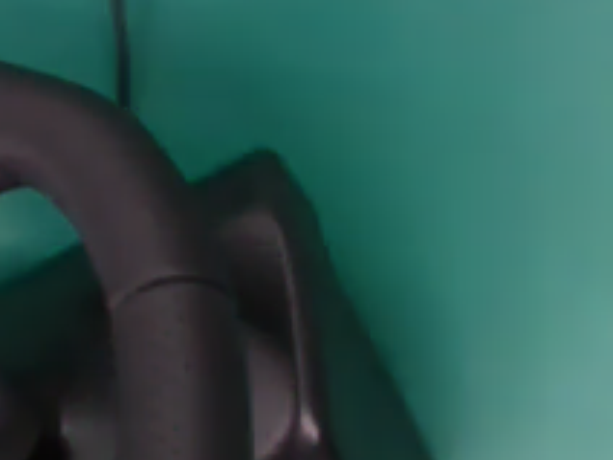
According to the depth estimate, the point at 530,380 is 0.485m from the camera.
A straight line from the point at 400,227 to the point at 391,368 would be 0.055m long.
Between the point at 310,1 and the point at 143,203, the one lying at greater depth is the point at 310,1.
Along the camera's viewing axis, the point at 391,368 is 0.488m out.
